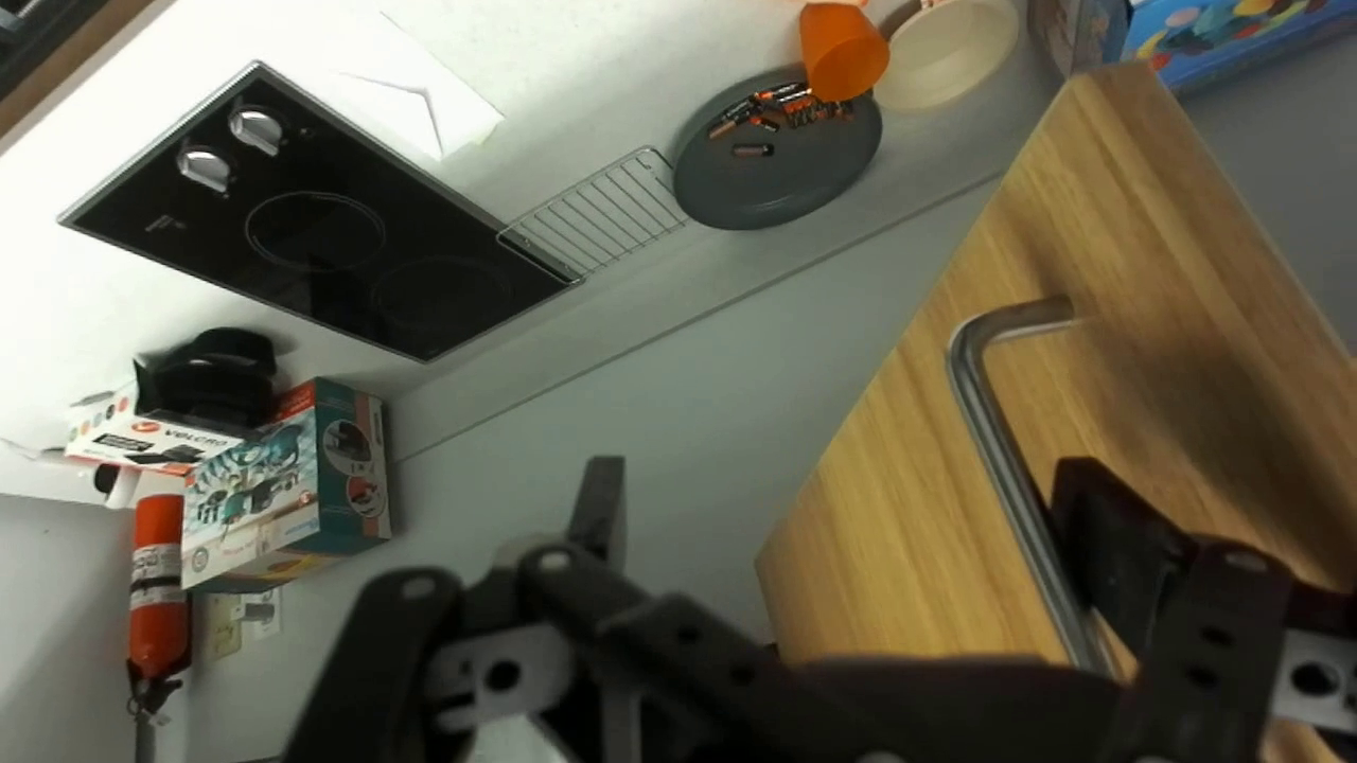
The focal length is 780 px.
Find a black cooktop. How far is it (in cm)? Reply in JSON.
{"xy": [266, 199], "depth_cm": 81.6}
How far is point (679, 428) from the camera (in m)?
1.058
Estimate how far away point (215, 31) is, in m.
0.646
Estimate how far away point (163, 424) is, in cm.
106.9
